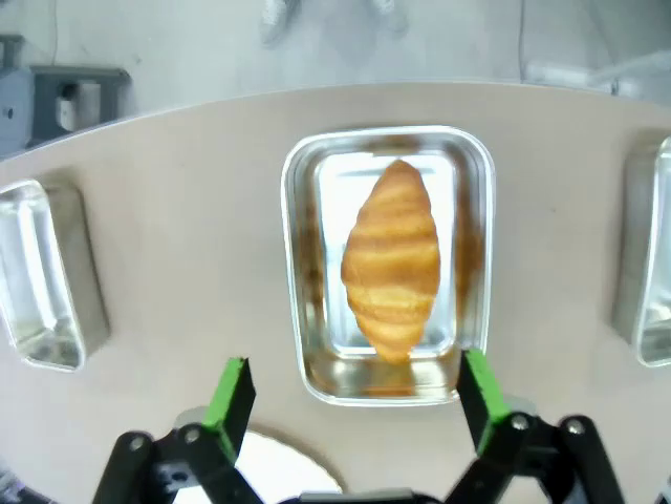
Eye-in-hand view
**Camera distance of the point at [137, 77]? In centimeters, please. Just the number.**
104.1

**Estimate how far from the lens the container near [299, 264] is. In centimeters, please. Just the number.**
24.0

**Let me know the depth of the bread near [393, 275]. In centimeters, please. Just the number.**
23.2

**Is the point at [425, 218] in front of the point at [500, 233], as seen from the camera?**
yes

**If you measured straight from the point at [137, 77] to the container near [299, 264] with a ruler, what would you get? In centimeters, please. Just the number.**
118.9

